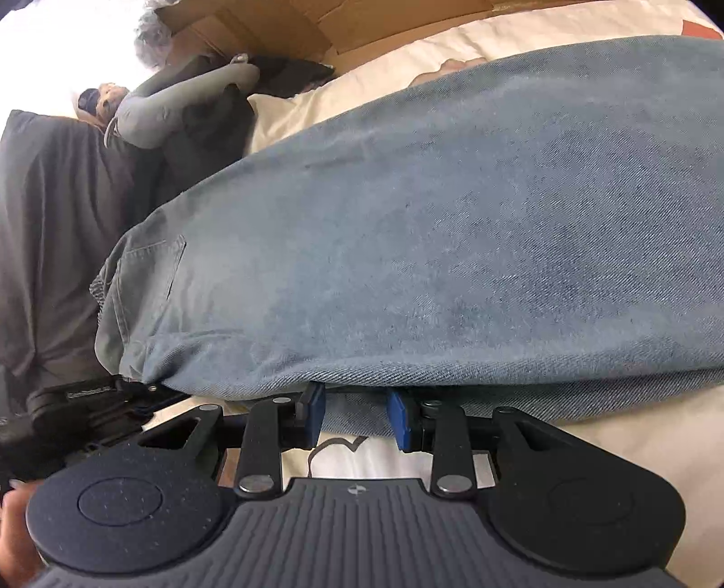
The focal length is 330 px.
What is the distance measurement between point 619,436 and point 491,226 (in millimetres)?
120

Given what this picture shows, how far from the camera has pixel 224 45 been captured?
1.182 feet

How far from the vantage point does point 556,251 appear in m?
0.137

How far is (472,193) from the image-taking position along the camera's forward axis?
173 millimetres

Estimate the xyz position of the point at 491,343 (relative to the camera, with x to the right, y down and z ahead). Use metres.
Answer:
(0.057, 0.014, 0.137)

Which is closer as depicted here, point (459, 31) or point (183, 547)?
point (183, 547)

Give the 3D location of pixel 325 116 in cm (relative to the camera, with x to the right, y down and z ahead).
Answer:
(-3.6, -20.1, 30.4)

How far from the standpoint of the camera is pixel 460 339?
0.495ft

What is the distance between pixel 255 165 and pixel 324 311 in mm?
173

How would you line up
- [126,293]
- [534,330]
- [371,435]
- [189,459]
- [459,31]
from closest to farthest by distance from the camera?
[189,459]
[534,330]
[371,435]
[459,31]
[126,293]

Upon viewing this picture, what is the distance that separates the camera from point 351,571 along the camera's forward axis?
0.125 ft

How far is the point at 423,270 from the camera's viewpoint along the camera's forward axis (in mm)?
177

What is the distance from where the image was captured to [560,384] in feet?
0.358

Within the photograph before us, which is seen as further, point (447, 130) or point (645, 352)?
point (447, 130)

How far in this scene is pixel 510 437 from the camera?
73mm

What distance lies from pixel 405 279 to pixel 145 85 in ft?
1.662

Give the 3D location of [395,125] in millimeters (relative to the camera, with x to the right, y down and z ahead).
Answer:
(26, -136, 219)

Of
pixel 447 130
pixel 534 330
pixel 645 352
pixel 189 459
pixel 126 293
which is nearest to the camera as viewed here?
pixel 189 459

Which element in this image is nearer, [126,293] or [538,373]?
[538,373]

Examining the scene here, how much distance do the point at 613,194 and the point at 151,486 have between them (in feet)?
0.670

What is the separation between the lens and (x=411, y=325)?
0.554 ft

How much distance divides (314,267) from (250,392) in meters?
0.093

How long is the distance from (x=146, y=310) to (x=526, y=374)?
365 millimetres
